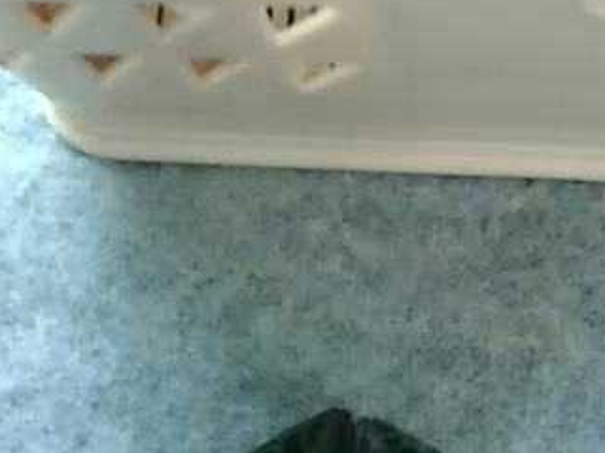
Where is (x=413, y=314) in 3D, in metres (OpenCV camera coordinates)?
(0.019, 0.015, 0.144)

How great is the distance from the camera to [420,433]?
139 millimetres

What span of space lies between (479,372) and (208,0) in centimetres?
7.4

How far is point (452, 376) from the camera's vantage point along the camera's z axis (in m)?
0.140

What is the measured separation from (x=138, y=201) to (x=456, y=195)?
0.058 metres

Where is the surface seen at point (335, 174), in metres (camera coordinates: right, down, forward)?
(0.006, -0.009, 0.154)

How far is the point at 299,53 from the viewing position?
0.115 meters

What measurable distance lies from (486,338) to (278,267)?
0.039 m

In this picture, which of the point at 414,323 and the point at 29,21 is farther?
the point at 414,323

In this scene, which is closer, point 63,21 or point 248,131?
point 63,21

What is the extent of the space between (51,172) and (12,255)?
0.017 m

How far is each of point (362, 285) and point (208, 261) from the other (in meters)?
0.028

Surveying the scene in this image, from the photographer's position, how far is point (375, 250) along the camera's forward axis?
14.8cm

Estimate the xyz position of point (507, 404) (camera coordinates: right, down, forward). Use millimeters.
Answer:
(34, 30, 137)

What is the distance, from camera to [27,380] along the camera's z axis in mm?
156

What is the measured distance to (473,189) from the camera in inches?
5.80

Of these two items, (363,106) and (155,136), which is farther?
(155,136)

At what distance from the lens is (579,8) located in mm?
92

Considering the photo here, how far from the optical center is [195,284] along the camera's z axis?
15.4 centimetres

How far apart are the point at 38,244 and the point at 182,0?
0.238 ft

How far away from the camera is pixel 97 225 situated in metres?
0.161
